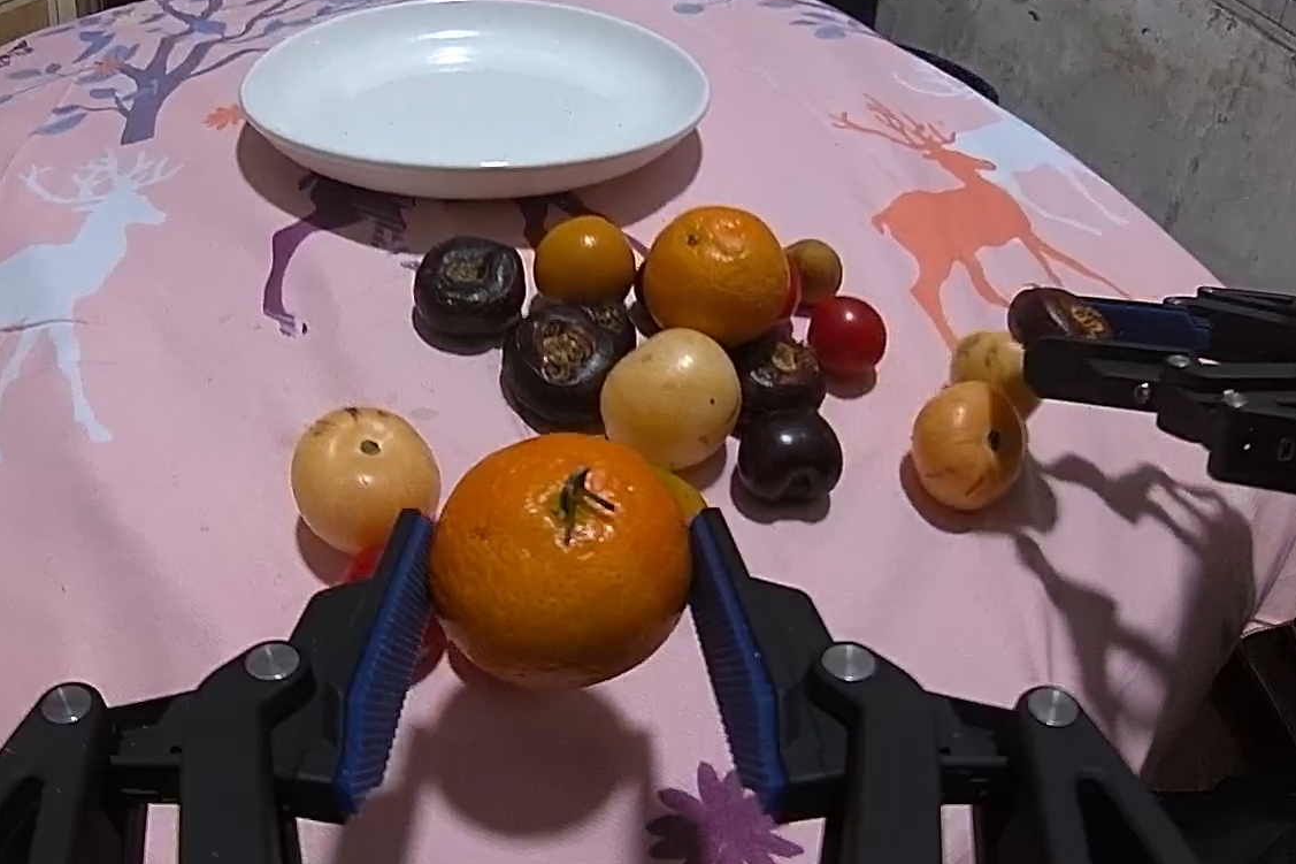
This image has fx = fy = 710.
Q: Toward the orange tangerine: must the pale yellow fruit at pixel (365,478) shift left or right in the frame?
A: right
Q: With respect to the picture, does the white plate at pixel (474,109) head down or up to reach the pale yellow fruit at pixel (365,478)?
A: down
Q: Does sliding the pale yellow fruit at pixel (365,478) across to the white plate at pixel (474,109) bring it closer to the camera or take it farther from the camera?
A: farther
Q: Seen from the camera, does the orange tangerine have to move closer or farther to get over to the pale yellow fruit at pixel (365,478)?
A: farther
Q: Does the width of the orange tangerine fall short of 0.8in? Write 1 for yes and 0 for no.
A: 0
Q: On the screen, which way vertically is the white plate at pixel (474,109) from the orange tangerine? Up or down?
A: up
